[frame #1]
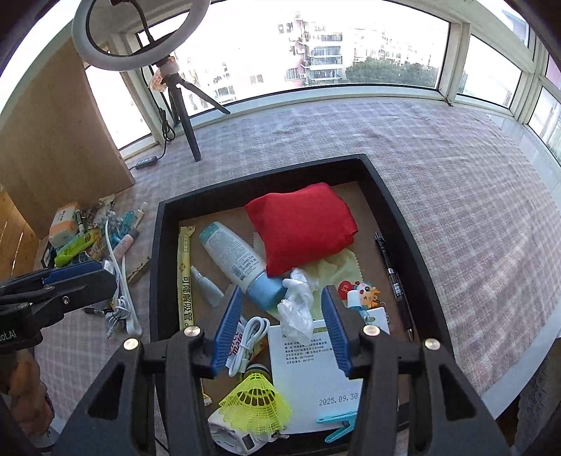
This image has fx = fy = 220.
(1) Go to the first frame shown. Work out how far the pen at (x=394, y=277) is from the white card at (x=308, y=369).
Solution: 14.6 centimetres.
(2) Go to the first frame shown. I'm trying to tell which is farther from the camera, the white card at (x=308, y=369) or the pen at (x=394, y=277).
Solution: The pen.
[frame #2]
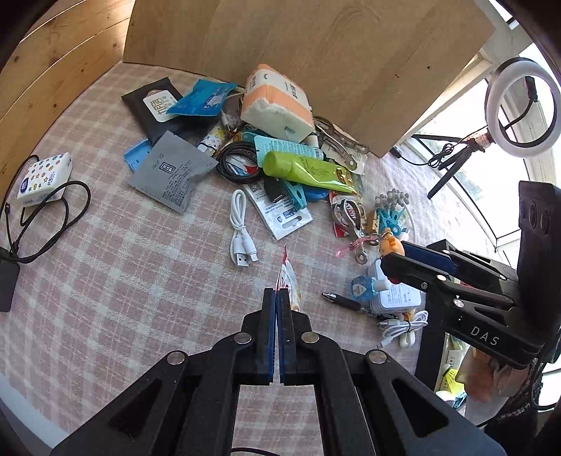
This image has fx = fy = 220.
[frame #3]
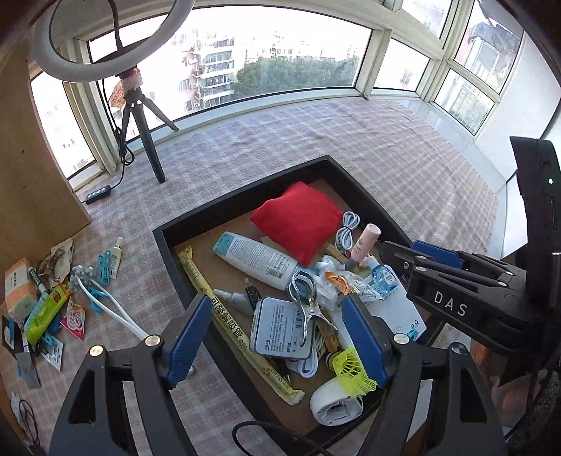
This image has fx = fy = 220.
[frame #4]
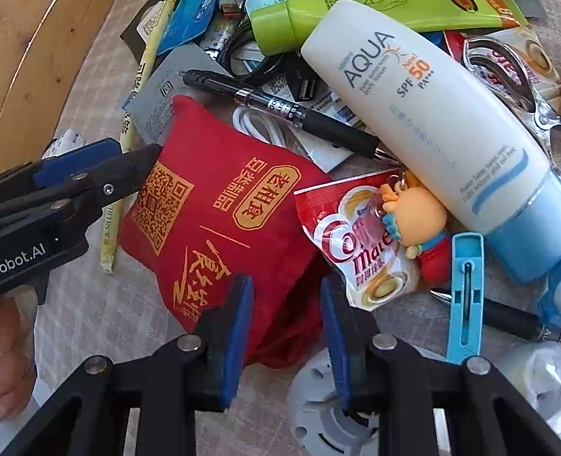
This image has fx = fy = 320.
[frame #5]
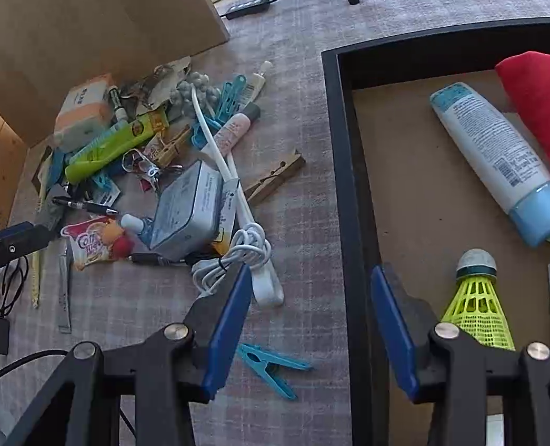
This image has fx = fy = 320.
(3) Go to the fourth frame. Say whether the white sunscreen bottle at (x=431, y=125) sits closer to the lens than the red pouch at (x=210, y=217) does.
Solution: Yes.
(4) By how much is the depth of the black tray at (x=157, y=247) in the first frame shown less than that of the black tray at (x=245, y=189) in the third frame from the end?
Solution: 5.3 centimetres.
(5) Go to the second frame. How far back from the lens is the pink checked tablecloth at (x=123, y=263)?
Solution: 16.3 centimetres.
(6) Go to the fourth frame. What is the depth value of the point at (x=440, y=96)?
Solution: 9.5 centimetres.
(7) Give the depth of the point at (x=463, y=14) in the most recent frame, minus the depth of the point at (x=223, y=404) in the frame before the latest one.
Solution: 17.6 centimetres.
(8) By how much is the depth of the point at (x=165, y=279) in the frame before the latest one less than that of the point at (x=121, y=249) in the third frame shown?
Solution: 14.4 centimetres.
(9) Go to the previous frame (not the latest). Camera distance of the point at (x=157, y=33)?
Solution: 21.1 centimetres.
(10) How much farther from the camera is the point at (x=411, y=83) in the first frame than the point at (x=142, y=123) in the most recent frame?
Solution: 9.5 centimetres.
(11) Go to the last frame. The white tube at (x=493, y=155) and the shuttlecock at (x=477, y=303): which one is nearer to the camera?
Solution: The shuttlecock.
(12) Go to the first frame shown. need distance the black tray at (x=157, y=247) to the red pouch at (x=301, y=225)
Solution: 18.5 centimetres.
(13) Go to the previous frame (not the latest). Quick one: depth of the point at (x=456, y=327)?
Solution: 9.7 centimetres.
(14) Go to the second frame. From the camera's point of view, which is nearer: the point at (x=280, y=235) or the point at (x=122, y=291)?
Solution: The point at (x=122, y=291).
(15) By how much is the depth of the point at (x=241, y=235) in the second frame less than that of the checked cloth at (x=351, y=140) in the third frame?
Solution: 27.2 centimetres.
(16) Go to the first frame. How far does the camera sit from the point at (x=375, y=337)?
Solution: 7.1 centimetres.
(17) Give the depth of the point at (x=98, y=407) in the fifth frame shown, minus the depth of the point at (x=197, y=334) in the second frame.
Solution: -11.2 centimetres.
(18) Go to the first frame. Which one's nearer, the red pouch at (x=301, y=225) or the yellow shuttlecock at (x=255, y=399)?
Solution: The yellow shuttlecock.
